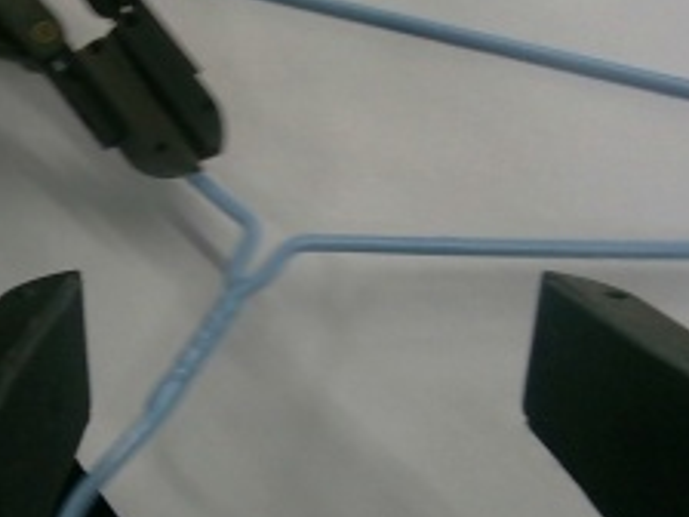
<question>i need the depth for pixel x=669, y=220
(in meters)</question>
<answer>Pixel x=669, y=220 sits about 0.194m away.</answer>
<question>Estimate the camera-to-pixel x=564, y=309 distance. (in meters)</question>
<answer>The camera is 0.098m from pixel x=564, y=309.</answer>
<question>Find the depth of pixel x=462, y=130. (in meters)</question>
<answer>Its depth is about 0.209m.</answer>
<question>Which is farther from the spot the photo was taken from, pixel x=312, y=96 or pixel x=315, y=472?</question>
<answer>Pixel x=312, y=96 is farther.</answer>
